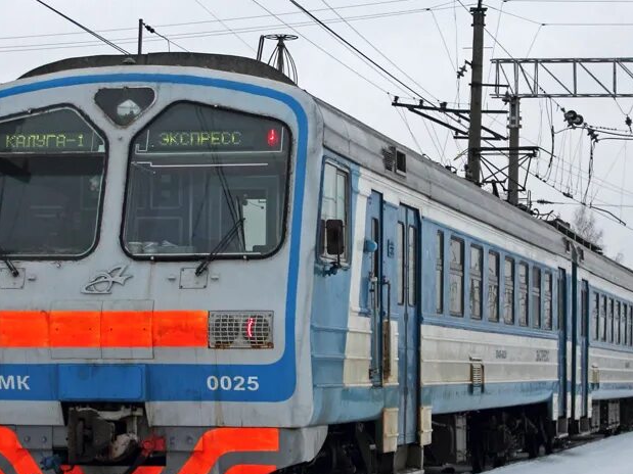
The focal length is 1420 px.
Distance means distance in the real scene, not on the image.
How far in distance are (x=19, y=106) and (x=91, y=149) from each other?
66 cm

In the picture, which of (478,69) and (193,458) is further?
(478,69)

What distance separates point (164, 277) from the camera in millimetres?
10036

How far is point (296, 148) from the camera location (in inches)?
402

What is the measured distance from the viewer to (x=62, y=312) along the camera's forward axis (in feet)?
33.1

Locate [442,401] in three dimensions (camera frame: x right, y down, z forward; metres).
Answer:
(1.23, 1.62, 13.86)

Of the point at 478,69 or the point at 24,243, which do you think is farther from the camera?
the point at 478,69

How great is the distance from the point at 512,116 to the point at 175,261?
18975mm

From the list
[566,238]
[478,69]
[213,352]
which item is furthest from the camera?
[478,69]

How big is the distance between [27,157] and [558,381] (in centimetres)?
1166

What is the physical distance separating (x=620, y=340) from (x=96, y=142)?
17.5 meters

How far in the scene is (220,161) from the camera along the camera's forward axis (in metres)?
10.3

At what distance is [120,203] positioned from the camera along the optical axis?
1027cm

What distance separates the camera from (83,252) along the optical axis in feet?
33.5

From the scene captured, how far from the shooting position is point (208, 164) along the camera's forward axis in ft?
33.7

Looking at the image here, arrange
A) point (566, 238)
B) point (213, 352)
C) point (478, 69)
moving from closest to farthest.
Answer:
point (213, 352)
point (566, 238)
point (478, 69)

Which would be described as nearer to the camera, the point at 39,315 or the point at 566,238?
the point at 39,315

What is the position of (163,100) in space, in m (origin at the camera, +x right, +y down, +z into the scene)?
(-1.12, -1.00, 10.39)

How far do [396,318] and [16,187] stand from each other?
12.0ft

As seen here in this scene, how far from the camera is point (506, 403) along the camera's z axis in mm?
16774

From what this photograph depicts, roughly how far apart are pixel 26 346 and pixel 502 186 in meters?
19.1

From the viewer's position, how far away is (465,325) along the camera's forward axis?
14.8 meters

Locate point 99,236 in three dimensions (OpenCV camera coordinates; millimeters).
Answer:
(-1551, -4, 10222)
